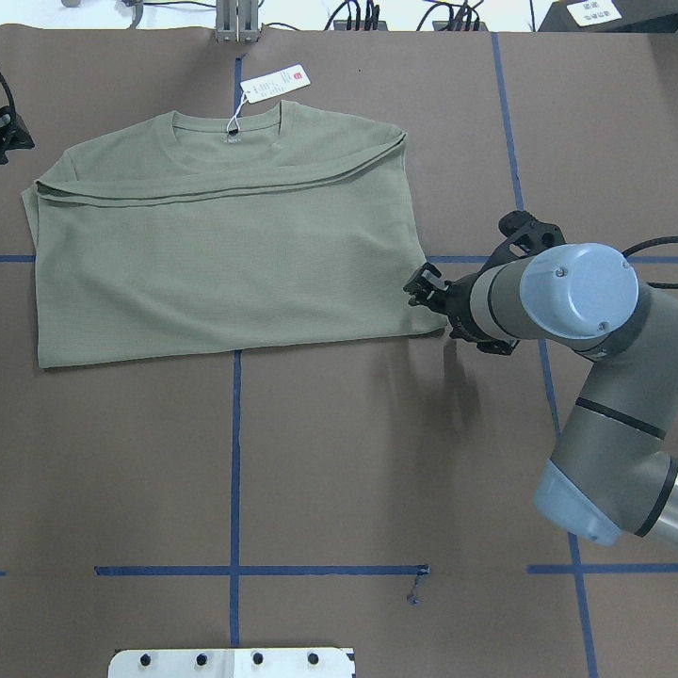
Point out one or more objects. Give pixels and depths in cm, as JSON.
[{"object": "aluminium frame post", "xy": [236, 21], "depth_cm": 99.2}, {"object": "white metal mounting plate", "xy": [286, 662], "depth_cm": 70.9}]
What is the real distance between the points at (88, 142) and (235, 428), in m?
0.475
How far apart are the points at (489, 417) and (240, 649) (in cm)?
40.5
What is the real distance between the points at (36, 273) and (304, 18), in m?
0.702
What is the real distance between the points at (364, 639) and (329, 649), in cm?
4.5
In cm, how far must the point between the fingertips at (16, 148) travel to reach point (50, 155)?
12.9
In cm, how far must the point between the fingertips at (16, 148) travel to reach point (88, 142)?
15.0
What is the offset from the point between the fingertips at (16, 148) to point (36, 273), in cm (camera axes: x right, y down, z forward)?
1.3, 15.4, 3.5
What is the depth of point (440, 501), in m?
0.789
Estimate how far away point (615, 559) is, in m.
0.765
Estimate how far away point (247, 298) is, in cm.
86.2
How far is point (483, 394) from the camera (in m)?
0.832
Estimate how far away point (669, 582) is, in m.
0.760
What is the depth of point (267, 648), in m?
0.714
